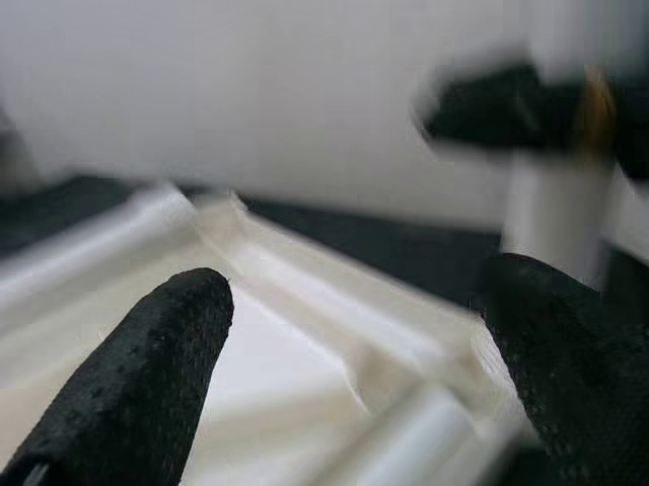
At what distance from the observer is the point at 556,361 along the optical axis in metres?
0.071

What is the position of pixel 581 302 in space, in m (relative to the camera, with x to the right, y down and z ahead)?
(0.044, 0.010, 0.072)

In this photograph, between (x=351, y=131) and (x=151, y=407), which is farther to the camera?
(x=351, y=131)

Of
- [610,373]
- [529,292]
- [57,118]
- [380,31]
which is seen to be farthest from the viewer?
[57,118]

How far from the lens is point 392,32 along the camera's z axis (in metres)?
0.416

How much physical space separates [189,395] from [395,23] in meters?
0.427

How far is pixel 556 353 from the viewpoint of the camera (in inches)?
2.81

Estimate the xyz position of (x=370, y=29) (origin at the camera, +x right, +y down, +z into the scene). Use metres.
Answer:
(0.045, -0.220, 0.425)

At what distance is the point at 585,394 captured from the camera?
6.4 cm

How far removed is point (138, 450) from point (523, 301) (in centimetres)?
7.3

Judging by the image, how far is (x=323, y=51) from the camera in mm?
459

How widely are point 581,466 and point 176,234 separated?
342 millimetres

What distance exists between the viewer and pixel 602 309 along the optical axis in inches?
2.75

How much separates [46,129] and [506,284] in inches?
39.94

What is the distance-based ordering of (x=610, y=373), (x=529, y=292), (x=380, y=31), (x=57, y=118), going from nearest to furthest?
(x=610, y=373), (x=529, y=292), (x=380, y=31), (x=57, y=118)

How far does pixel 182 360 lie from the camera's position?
72mm

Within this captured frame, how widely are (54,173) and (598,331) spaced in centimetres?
103.7

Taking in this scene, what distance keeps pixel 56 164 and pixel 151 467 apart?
99.8 centimetres

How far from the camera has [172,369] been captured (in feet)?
0.223

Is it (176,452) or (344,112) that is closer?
(176,452)

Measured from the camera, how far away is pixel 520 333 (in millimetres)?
82

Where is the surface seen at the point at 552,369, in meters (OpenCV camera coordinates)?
(0.039, 0.022, 0.072)

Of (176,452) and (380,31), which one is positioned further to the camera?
(380,31)
